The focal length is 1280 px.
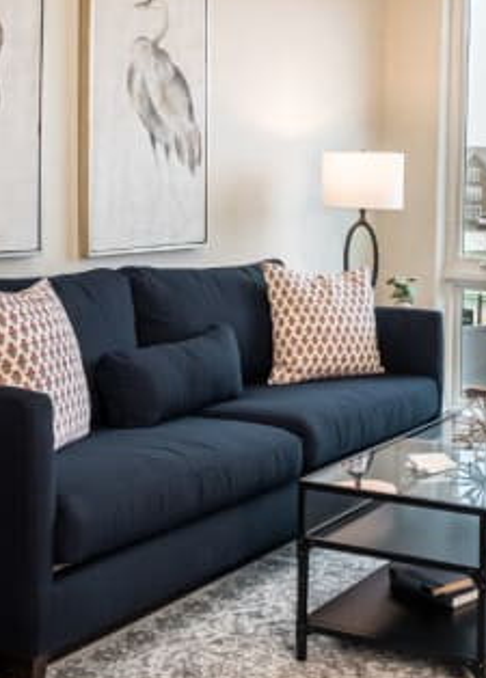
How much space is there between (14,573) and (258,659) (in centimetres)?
71

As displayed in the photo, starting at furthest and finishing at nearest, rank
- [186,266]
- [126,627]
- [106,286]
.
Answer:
[186,266]
[106,286]
[126,627]

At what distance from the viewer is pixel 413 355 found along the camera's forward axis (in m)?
5.08

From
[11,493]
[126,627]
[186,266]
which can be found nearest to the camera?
[11,493]

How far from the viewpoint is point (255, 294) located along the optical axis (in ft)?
16.3

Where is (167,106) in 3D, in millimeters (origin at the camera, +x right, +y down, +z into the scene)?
(-297, -910, 4966)

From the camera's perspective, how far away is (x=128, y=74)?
4717 mm

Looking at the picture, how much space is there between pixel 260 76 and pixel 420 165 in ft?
4.76

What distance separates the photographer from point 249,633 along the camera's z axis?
346 cm

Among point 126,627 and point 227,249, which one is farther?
point 227,249

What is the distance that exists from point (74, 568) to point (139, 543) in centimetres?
26

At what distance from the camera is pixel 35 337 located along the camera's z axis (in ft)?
11.4

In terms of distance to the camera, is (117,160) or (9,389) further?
(117,160)

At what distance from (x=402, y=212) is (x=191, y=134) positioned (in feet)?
6.66

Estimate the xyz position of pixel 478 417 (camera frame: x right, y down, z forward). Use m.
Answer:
(0.74, 0.24, 4.06)

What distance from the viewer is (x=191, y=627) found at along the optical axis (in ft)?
11.5

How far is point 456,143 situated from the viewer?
270 inches

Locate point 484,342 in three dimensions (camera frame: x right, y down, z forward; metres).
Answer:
(1.29, 0.01, 6.89)

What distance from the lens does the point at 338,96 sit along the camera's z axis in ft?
21.0

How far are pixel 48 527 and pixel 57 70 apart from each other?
6.49 ft

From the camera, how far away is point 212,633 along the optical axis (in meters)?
3.45

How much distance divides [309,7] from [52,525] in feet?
12.3

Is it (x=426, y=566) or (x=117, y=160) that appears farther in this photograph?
(x=117, y=160)
